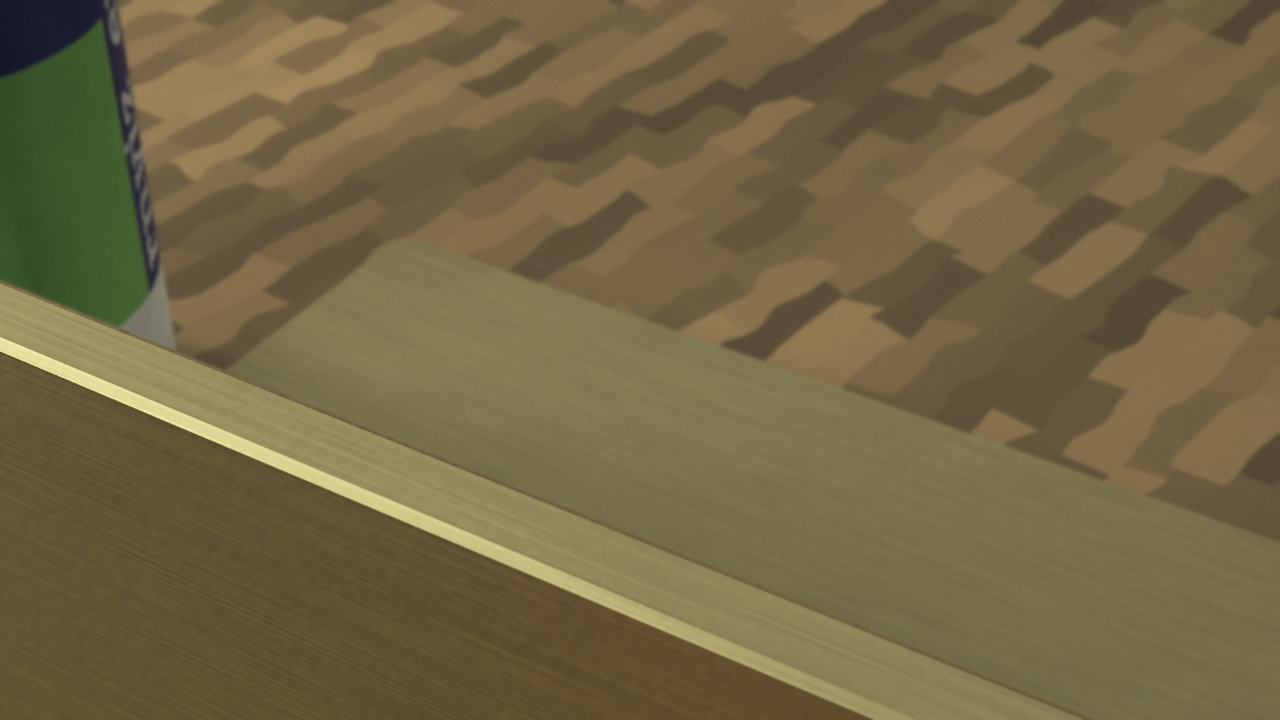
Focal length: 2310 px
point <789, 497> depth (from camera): 54 cm.
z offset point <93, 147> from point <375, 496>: 31 cm.
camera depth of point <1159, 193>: 66 cm.
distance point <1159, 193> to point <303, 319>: 25 cm.
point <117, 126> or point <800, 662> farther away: Point <117, 126>.
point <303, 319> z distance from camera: 60 cm.
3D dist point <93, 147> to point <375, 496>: 33 cm.
